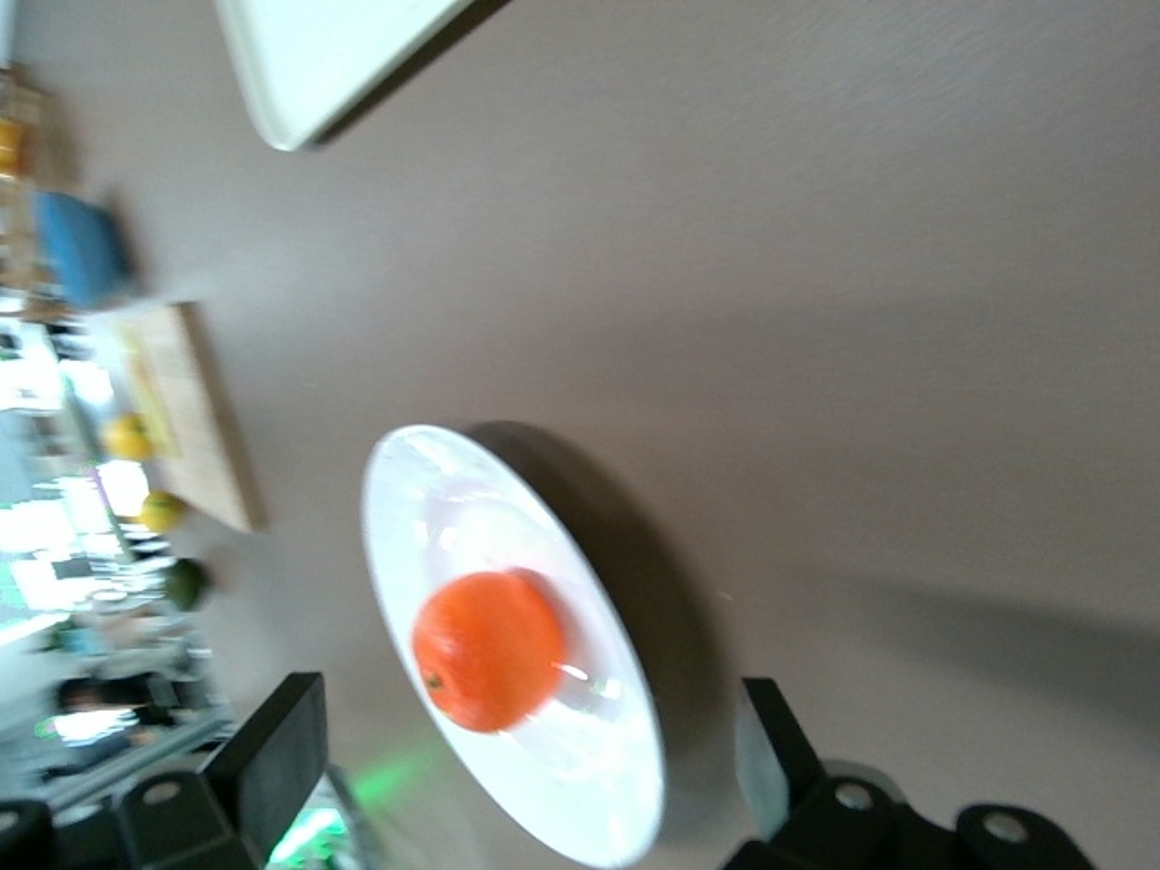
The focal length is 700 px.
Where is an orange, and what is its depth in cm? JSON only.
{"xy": [490, 651], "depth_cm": 30.6}
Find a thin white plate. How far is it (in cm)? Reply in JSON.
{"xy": [577, 771], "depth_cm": 34.0}
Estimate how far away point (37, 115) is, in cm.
84.7
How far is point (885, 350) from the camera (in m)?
0.18
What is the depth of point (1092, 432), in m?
0.15
